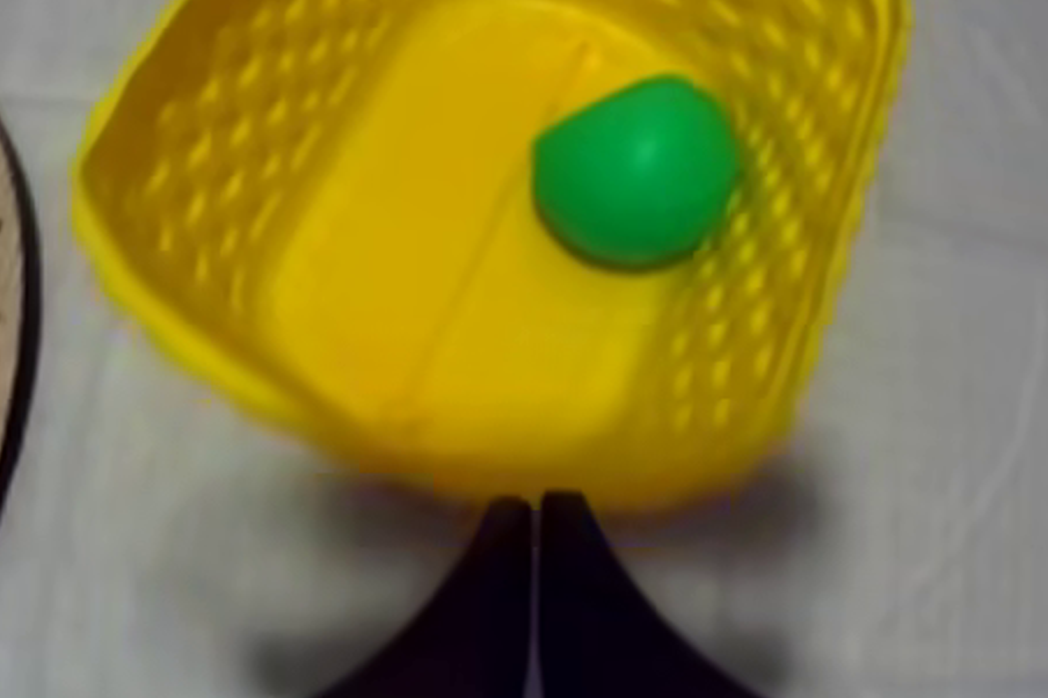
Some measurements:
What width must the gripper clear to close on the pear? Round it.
about 7 cm
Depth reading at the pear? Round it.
about 26 cm
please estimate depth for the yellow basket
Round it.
about 23 cm
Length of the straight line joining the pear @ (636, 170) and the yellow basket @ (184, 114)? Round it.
about 13 cm
